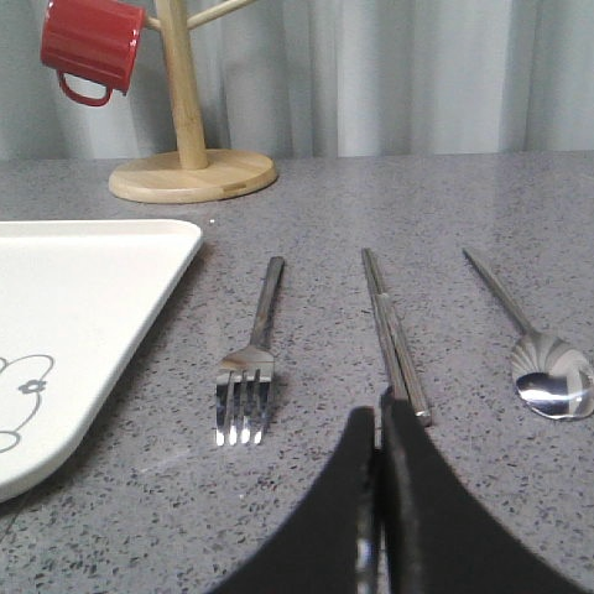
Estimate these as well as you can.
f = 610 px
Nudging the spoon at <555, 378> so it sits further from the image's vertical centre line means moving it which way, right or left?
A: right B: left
A: right
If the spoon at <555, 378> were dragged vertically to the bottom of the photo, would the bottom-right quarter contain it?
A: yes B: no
A: yes
